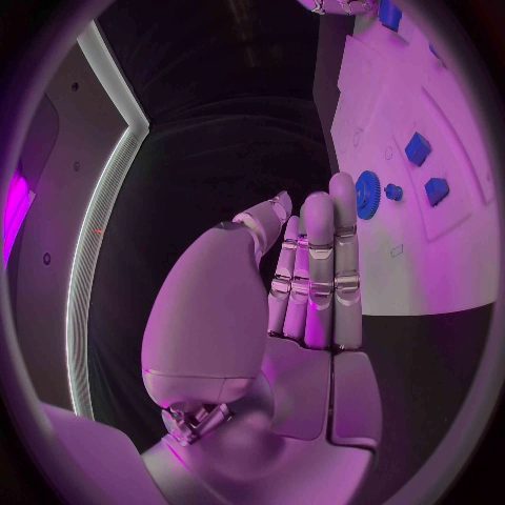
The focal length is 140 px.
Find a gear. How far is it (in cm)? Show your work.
Position in the image: (366, 194)
Edge pixels: (368, 170), (368, 219)
Size in the image = 219 - 170 = 49 px
Real size ≈ 5.8 cm
Distance = focal length * real size / size in the image = 140 * 5.8 / 49 = 16.6 cm
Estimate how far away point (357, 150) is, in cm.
19.2
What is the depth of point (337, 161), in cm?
28.5
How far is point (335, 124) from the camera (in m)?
0.274
